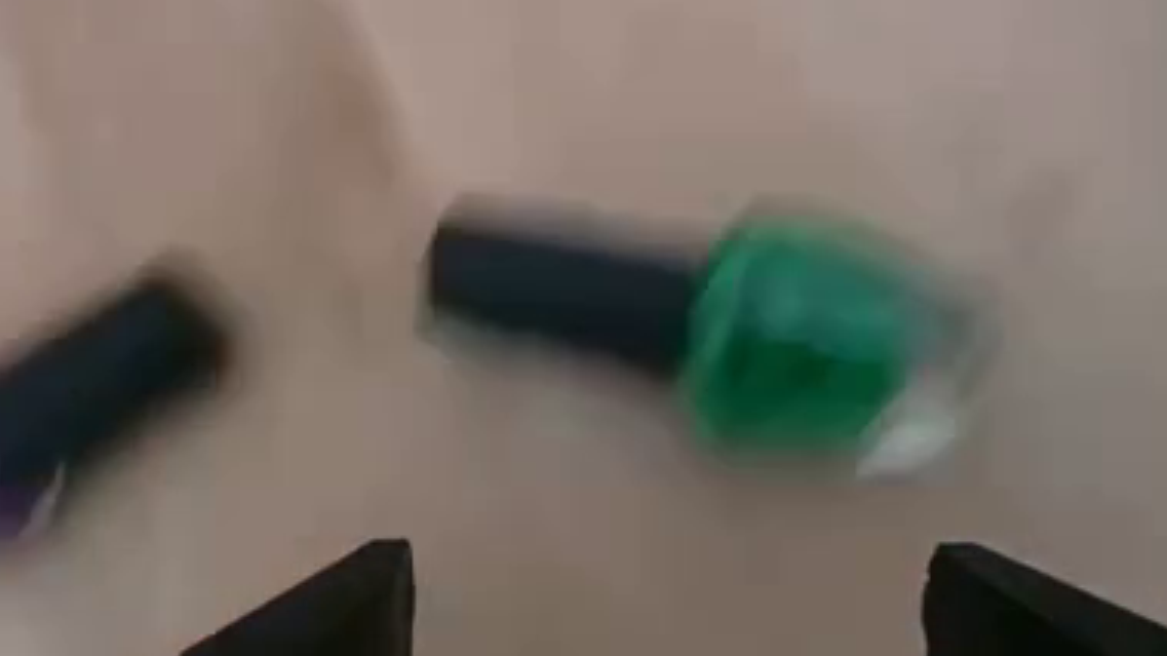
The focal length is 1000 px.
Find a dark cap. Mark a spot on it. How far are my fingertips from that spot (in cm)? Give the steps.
Where the fingertips would meet: pixel (662, 571), depth ≈ 10.9 cm
Dark cap: pixel (565, 291), depth ≈ 10.6 cm
Forward = object depth - fingertip depth = 10.6 - 10.9 = -0.3 cm
Right of the fingertips ≈ -1.1 cm
Down from the fingertips ≈ -3.0 cm
Straight-line distance = sqrt(forward^2 + right^2 + down^2) = sqrt((-0.3)^2 + (-1.1)^2 + (-3.0)^2) = 3.2 cm
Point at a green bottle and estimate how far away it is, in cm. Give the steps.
Pixel: (811, 334)
Edge pixels: (428, 258), (976, 376)
Size in the image = sqrt((976 - 428)^2 + (376 - 258)^2) = 561 px
Physical size ≈ 6.1 cm
Depth = focal length * physical size / size in the image = 1000 * 6.1 / 561 = 10.9 cm
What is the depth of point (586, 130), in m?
0.119
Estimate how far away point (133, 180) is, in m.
0.131
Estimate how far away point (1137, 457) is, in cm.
10.4
